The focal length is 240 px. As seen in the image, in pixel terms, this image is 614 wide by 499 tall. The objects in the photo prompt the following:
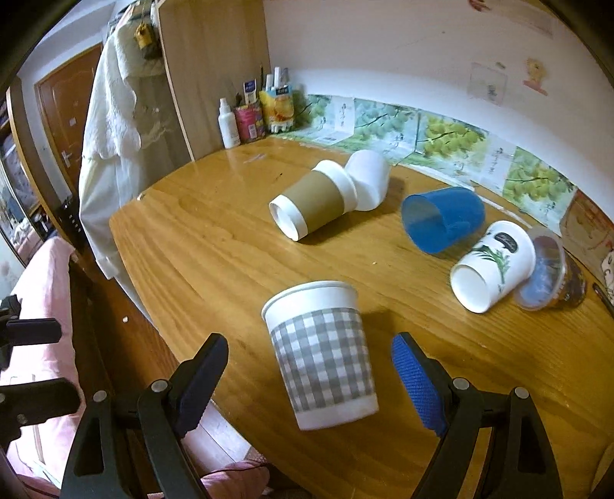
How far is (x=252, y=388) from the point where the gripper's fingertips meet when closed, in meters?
0.084

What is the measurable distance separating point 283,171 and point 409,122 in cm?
28.7

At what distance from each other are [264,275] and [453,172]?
39.6cm

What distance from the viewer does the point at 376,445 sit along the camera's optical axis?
133mm

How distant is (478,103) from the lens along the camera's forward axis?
10.40 inches

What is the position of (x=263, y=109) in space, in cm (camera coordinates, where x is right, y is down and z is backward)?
(-11.9, -40.5, -48.8)

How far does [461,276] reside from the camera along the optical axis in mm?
189

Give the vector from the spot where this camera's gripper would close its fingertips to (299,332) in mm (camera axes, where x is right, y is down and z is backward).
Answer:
(-8, -1, -5)

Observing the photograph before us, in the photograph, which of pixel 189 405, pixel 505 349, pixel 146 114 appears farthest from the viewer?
pixel 146 114

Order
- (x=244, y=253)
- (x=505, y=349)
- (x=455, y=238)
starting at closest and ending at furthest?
(x=505, y=349)
(x=455, y=238)
(x=244, y=253)

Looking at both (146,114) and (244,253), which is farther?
(146,114)

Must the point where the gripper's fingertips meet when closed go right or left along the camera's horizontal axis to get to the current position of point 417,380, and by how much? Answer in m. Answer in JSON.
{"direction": "right", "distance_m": 0.042}

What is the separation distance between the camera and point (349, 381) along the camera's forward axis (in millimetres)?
122

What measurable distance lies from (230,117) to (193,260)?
1.316ft

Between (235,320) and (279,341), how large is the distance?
0.084 m

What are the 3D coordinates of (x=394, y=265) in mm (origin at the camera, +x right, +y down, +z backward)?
(87, -6, -239)

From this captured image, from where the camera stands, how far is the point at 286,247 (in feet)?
0.871

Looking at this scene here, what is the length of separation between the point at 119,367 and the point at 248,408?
1262 millimetres

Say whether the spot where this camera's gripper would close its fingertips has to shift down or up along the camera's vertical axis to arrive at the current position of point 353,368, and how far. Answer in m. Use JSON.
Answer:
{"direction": "down", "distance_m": 0.019}

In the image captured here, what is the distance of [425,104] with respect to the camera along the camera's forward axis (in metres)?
0.341

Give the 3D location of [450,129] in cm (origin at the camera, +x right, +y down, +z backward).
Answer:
(27.1, -27.6, -34.3)

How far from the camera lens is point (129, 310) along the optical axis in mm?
1103

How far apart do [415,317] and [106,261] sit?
75.1 cm

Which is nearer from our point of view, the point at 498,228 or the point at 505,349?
the point at 505,349

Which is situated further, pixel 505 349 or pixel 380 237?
pixel 380 237

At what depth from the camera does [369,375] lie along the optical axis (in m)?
0.131

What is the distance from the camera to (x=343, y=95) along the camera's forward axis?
43.5cm
